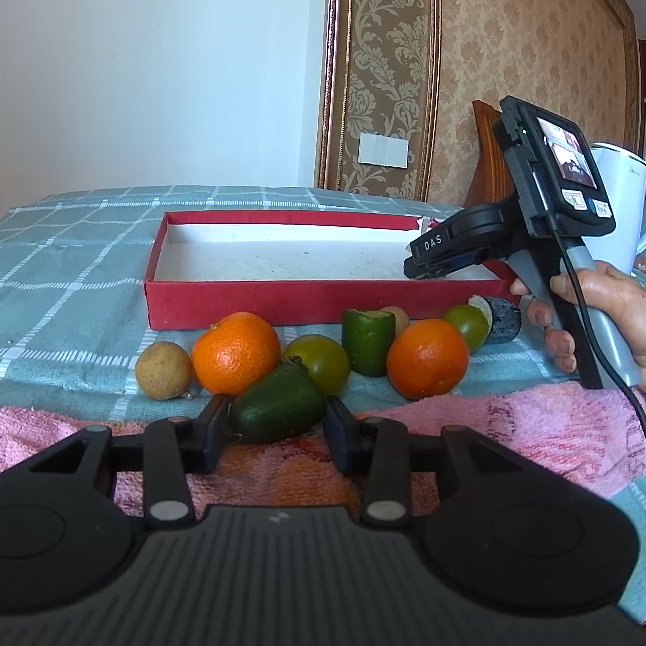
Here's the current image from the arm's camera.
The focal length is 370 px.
<question>Of left or right, which half of the picture contains the part of the pink towel @ x=582, y=434?</question>
<answer>right</answer>
<question>For a grab at the centre of this view, which way would the grab be too far relative to the pink towel @ x=582, y=434, left or right?</question>
<answer>left</answer>
<question>If the camera moved only as far as the white wall switch @ x=377, y=149 is away, would it still fall short of the dark green fruit @ x=283, y=404?</question>
<answer>no</answer>
